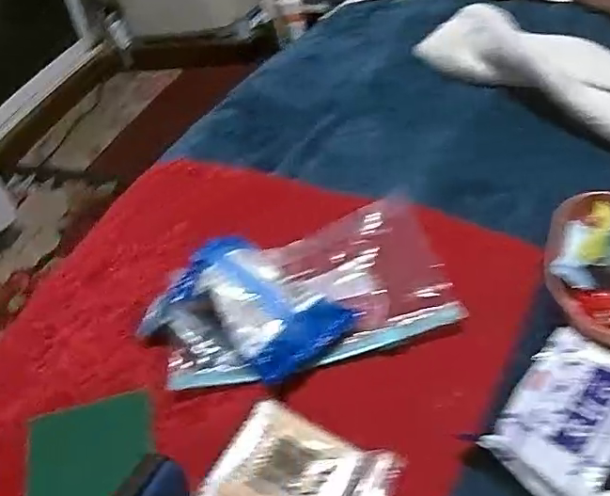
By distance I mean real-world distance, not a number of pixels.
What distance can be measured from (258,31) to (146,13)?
41.6 centimetres

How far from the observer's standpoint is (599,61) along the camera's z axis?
0.55m

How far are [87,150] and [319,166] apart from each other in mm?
1368

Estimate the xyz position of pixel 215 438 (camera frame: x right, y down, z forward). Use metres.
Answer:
(-0.057, 0.113, 0.338)

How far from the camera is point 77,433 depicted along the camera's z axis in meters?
0.35

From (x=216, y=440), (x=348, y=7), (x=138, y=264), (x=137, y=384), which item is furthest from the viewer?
(x=348, y=7)

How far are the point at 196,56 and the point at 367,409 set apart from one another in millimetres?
1751

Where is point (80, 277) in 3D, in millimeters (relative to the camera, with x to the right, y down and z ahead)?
(-198, 21, 480)

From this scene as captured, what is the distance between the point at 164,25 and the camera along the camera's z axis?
1.82 m

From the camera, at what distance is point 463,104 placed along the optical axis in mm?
553

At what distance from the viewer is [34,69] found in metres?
1.86

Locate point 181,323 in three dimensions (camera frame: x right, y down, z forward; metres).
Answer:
(-0.084, 0.049, 0.383)

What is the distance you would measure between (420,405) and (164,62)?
1.87 meters

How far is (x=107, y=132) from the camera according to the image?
67.56 inches

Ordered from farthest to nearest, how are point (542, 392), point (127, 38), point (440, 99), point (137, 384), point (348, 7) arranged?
point (127, 38)
point (348, 7)
point (440, 99)
point (137, 384)
point (542, 392)

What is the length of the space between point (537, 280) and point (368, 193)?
0.16 m

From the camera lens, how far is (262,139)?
56.6 cm

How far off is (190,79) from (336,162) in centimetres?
146.3

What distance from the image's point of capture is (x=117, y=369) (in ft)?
1.28

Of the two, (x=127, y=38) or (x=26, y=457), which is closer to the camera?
(x=26, y=457)

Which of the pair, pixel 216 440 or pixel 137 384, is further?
pixel 137 384

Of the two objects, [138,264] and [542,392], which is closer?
[542,392]

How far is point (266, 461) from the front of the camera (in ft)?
1.00
